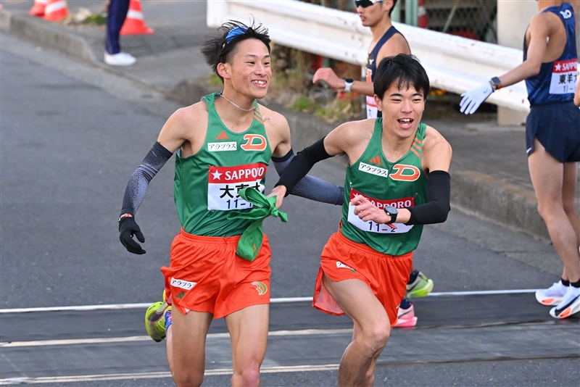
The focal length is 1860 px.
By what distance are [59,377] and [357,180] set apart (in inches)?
84.9

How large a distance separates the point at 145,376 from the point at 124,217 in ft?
7.41

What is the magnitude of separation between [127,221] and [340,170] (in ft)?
35.9

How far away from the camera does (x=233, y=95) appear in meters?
8.52

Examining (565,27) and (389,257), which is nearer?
(389,257)

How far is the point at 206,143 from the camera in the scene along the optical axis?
8312 mm

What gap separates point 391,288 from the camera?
890 cm

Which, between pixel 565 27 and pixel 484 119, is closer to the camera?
pixel 565 27

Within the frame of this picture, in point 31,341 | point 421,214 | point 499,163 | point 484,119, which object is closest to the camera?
point 421,214

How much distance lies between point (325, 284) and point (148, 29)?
22922 millimetres

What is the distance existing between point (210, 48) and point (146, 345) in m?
2.71

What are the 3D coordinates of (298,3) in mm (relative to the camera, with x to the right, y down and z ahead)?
(95, -2150, 21094)

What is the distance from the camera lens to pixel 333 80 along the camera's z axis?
11.6 metres

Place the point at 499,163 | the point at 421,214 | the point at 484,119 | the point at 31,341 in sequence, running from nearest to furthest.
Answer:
the point at 421,214 → the point at 31,341 → the point at 499,163 → the point at 484,119

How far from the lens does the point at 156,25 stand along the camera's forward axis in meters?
33.4

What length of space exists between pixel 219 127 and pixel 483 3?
12806mm

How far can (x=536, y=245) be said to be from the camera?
14.6 metres

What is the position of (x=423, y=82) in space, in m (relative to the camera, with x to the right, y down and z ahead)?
(0.61, -0.50, 8.46)

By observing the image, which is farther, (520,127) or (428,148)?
(520,127)

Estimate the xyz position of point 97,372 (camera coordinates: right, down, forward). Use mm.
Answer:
(-1037, 967, 10023)

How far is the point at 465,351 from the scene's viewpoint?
422 inches

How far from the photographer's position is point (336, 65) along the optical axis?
73.1 ft

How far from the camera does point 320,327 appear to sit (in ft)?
37.6
